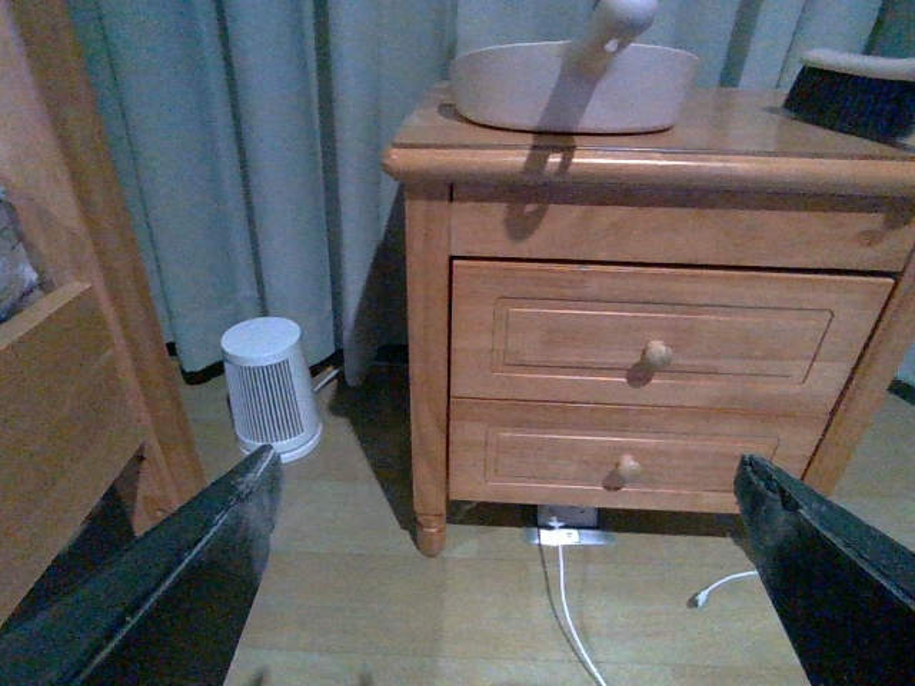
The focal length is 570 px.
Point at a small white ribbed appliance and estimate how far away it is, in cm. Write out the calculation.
Position in the image: (272, 396)
Endpoints: (253, 319), (285, 461)
Size in the image = √((285 - 253)² + (461 - 319)²) = 146 px
Actual size ≈ 21.8 cm
Distance from the camera = focal length × actual size / size in the image = 570 × 21.8 / 146 = 85.1 cm
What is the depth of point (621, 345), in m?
0.49
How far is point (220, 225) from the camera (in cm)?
85.6
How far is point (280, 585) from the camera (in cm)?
67.4
